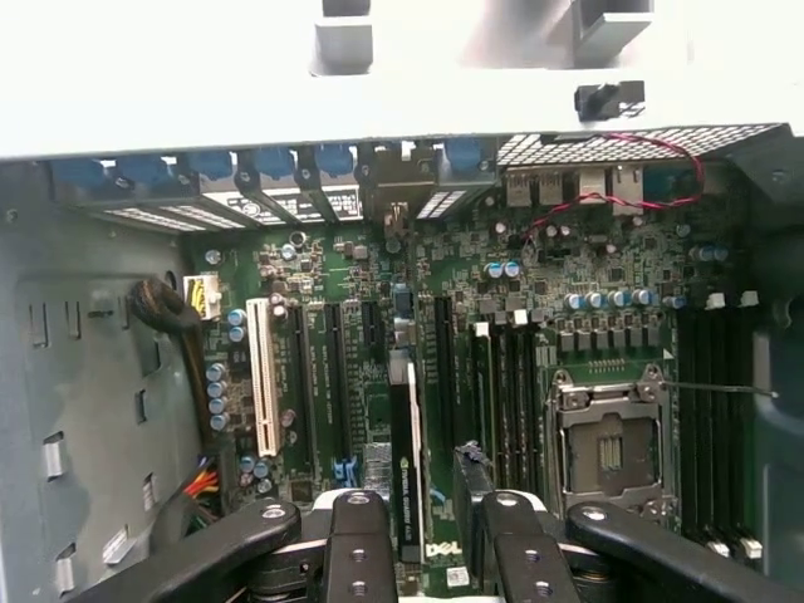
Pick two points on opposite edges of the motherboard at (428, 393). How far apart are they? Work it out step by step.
True size ≈ 31.4 cm
Opposite edges: (212, 422), (746, 351)
Size in pixels = √((746 - 212)² + (422 - 351)²) = 539 px
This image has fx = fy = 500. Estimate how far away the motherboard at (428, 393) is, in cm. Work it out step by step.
Distance from the camera = focal length × true size / size in pixels = 500 × 31.4 / 539 = 29.1 cm
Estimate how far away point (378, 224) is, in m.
0.278
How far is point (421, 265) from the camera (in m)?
0.281
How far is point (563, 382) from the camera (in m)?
0.289
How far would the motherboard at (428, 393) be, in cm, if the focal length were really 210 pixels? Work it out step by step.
Distance from the camera = focal length × true size / size in pixels = 210 × 31.4 / 539 = 12.2 cm
